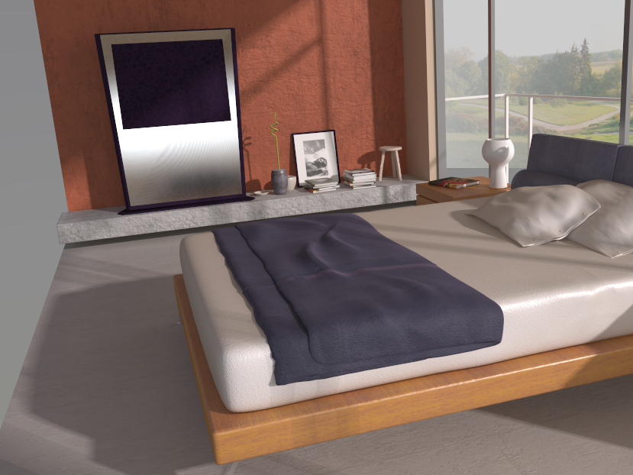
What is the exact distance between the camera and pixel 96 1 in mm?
6211

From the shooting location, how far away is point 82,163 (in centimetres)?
648

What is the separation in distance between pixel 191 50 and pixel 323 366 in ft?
14.7

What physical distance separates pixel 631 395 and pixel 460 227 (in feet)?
4.05

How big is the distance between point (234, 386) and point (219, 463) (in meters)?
0.26

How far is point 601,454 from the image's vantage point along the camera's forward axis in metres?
2.50

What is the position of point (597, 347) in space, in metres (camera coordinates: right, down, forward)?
(1.13, 0.45, 2.69)

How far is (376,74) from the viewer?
704 centimetres

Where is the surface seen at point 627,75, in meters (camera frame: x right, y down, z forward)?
(1.89, -0.98, 4.06)

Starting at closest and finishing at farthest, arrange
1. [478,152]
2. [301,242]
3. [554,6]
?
1. [301,242]
2. [554,6]
3. [478,152]

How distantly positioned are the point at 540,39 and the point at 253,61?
57.5 ft

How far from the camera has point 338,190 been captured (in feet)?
21.9

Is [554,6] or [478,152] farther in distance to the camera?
[478,152]

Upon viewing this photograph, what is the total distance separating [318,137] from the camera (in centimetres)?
700

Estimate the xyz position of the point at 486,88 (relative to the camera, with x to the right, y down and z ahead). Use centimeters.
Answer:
(576, -502, 2272)

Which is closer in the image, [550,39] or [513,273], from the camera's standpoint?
[513,273]

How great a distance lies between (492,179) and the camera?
4.72 m

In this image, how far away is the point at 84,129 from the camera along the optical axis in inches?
253

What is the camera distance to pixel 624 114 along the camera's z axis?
13.5 feet

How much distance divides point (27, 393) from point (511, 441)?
2.32 m

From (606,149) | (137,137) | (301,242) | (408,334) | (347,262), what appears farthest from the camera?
(137,137)

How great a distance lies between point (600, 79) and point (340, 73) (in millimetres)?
17066

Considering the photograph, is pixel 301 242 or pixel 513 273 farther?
pixel 301 242
